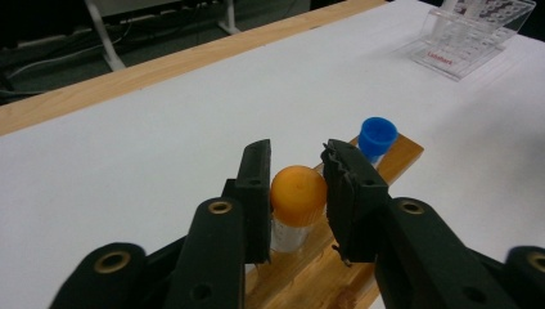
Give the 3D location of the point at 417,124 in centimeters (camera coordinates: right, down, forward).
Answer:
(16.8, -3.5, 32.1)

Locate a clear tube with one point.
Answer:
(296, 193)

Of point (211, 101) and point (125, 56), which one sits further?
point (125, 56)

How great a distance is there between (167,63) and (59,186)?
0.825 feet

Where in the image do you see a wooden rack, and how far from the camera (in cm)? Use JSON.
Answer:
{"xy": [391, 160], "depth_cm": 16.5}

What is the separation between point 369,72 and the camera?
1.296ft

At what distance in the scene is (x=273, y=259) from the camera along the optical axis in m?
0.109

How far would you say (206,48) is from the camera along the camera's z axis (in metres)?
0.469

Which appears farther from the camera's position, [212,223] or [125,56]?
[125,56]

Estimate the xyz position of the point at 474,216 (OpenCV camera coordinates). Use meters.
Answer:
(0.176, 0.054, 0.238)

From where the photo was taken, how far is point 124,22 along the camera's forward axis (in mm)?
1788

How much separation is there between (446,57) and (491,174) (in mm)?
199

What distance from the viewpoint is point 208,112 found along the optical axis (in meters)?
0.322

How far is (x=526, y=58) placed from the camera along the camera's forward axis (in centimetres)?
43.7

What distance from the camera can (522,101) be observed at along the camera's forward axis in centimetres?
35.9

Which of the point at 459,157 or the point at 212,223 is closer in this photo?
the point at 212,223

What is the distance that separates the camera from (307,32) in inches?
18.69

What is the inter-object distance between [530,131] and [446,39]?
0.519 ft

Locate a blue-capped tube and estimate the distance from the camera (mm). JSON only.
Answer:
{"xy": [375, 135], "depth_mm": 129}

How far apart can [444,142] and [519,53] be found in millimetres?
302
